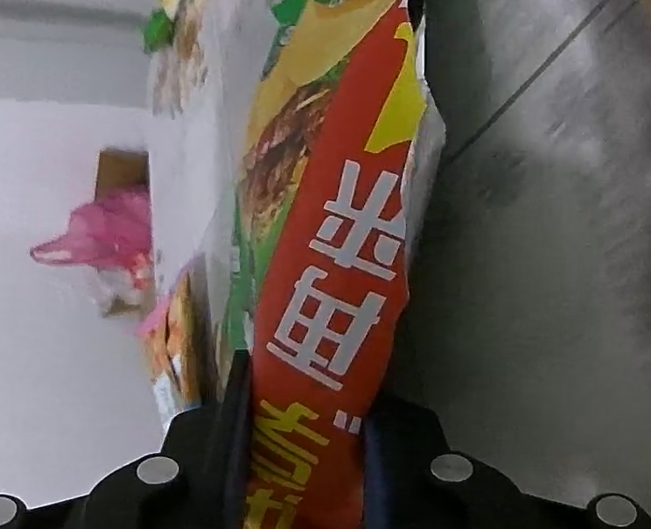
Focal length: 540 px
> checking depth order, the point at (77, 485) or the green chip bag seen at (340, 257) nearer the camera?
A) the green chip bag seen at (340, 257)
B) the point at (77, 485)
A
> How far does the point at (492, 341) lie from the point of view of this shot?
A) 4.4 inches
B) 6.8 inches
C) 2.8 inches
A
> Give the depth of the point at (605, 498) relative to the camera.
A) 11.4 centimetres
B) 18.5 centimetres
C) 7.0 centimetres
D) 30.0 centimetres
C
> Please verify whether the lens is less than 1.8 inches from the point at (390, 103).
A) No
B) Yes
A
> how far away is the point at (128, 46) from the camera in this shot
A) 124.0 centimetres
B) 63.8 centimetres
A
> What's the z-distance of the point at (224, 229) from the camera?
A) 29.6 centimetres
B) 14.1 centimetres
A
